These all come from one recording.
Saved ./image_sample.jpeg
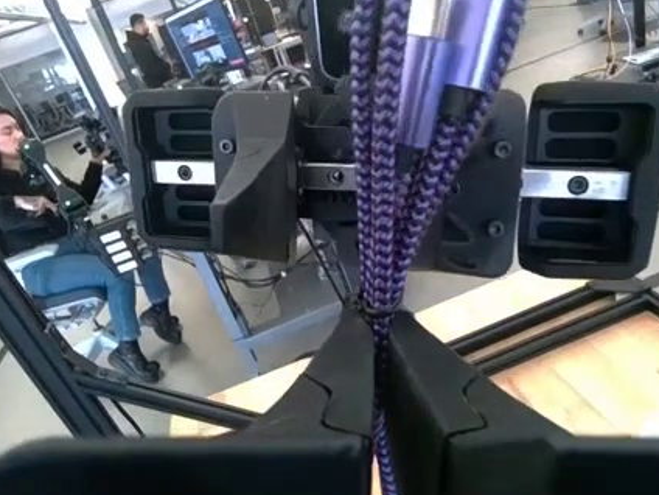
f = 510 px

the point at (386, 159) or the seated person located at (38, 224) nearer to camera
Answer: the point at (386, 159)
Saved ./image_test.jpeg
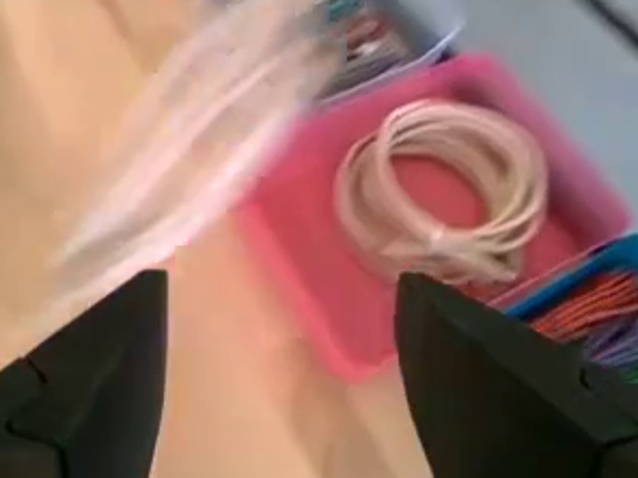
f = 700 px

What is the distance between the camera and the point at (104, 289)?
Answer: about 51.3cm
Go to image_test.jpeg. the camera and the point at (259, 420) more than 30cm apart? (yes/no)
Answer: yes
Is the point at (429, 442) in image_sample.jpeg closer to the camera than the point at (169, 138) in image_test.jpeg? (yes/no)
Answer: yes
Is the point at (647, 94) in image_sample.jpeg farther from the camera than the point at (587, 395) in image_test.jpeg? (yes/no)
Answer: yes
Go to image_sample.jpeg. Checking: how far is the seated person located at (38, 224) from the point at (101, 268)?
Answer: about 31.8cm
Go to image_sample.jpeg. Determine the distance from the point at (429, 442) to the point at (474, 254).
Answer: about 10.6cm
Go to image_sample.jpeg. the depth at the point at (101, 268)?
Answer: about 218.6cm
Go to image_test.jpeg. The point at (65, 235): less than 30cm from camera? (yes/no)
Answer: no
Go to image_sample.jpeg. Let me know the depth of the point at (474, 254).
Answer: about 16.4cm
